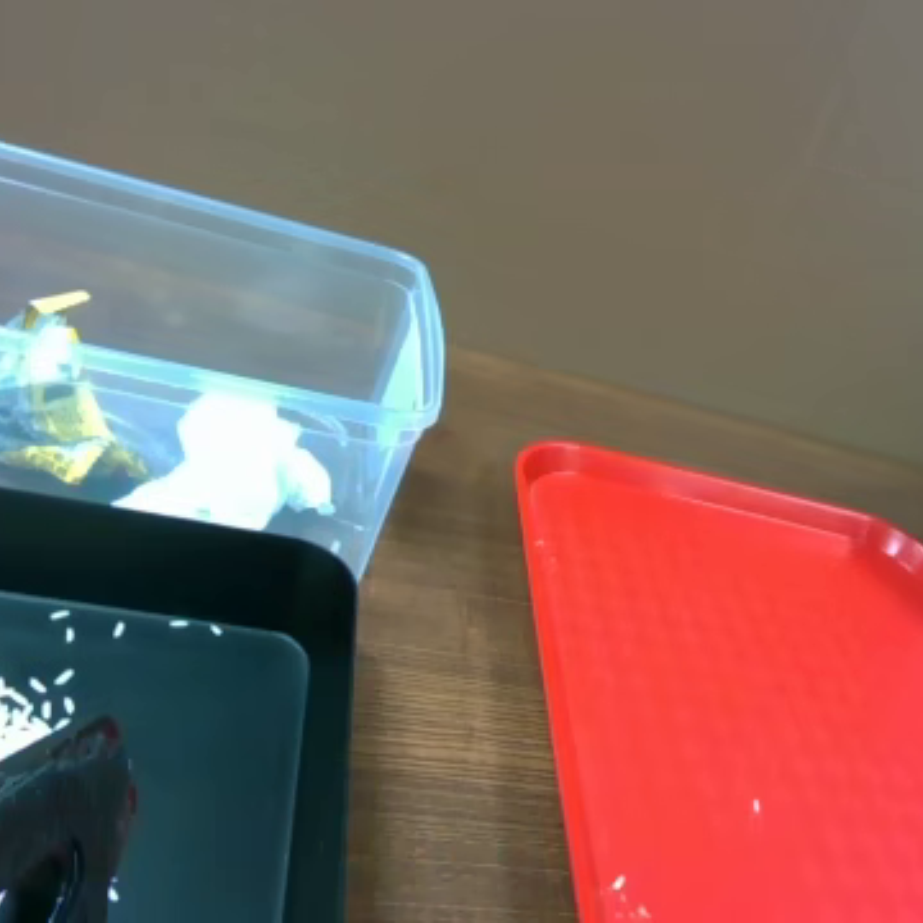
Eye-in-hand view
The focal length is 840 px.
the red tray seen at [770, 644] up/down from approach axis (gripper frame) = Down 200mm.
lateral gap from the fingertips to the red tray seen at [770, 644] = Right 117mm.
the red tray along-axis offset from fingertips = 273mm.
